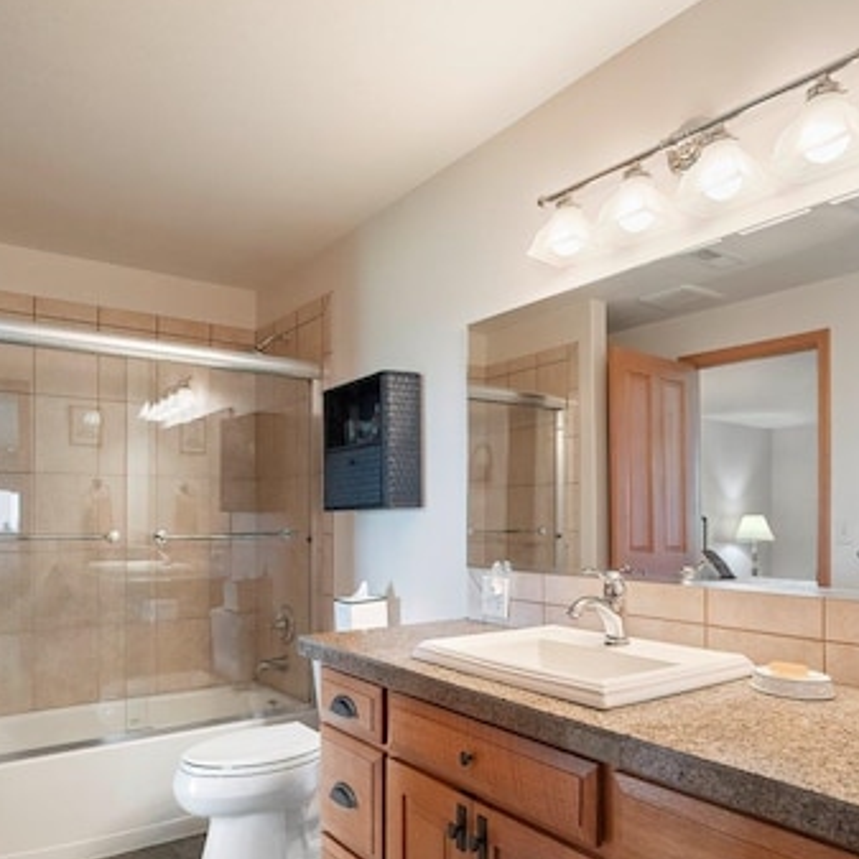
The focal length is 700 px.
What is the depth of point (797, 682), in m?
1.257
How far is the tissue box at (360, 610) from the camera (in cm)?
256.5
